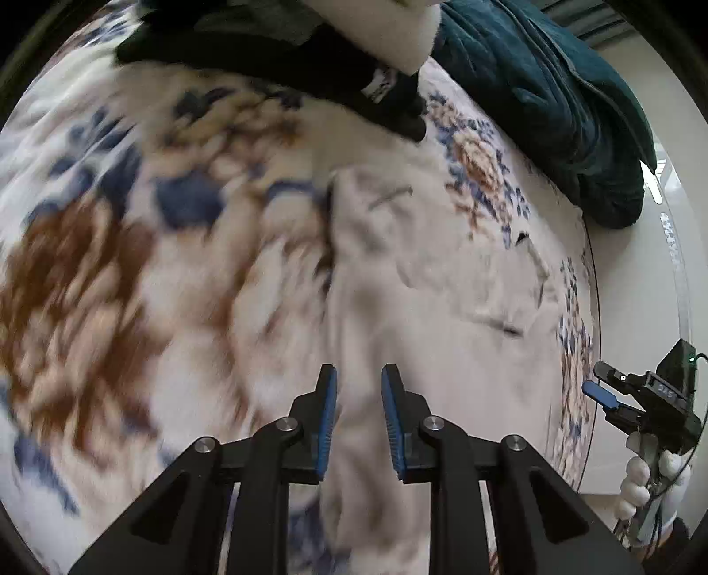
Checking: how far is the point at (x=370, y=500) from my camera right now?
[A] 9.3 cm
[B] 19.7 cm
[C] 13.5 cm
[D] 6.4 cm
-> C
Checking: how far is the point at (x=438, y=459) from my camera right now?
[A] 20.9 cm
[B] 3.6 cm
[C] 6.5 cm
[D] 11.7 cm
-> C
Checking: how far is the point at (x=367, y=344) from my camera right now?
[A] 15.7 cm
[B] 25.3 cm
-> A
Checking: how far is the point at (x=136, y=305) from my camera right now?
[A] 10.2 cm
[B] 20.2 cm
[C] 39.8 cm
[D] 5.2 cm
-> A
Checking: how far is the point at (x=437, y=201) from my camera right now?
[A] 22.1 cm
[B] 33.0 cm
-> A
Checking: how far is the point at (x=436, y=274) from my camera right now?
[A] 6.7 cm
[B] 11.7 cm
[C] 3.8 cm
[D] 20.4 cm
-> D
